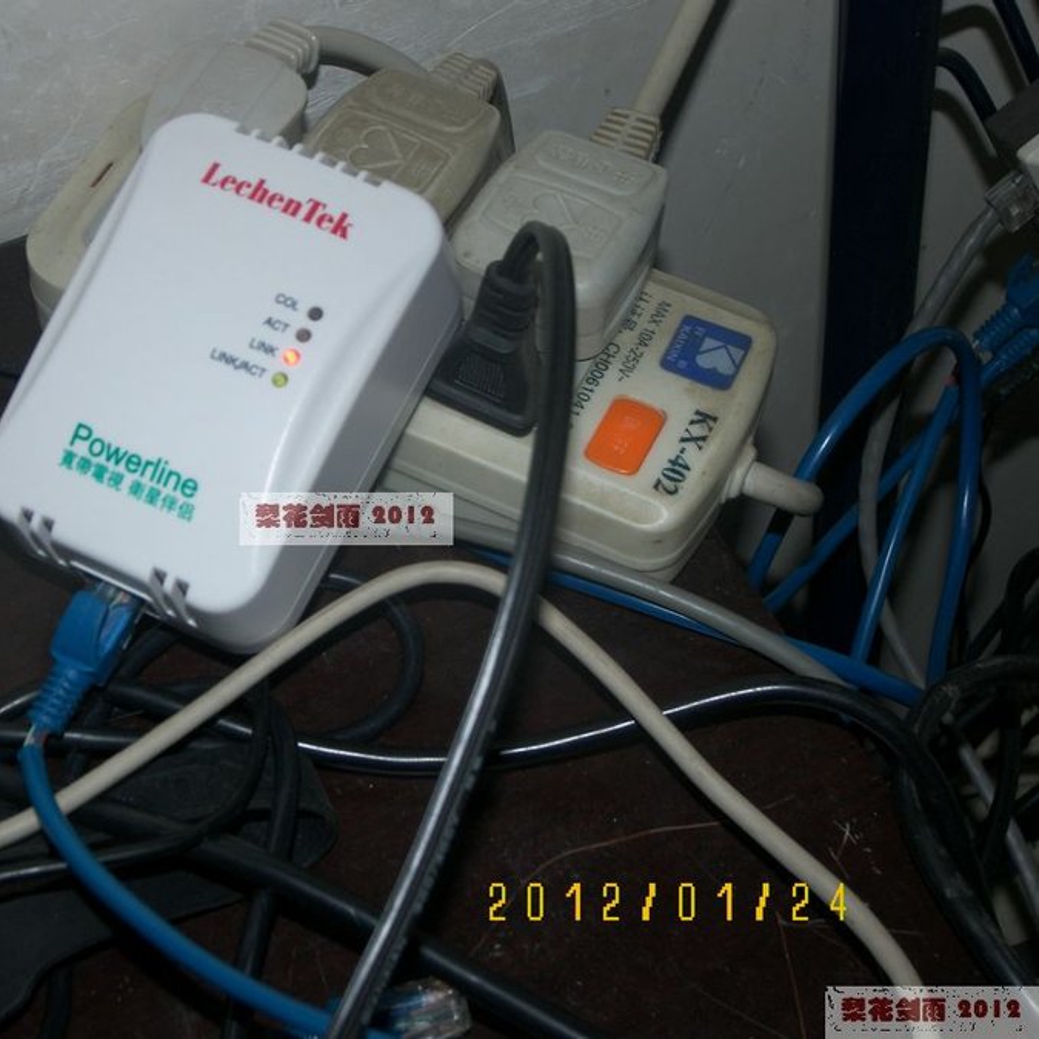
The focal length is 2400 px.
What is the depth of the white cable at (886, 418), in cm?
67.7
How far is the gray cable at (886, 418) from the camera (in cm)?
67.7
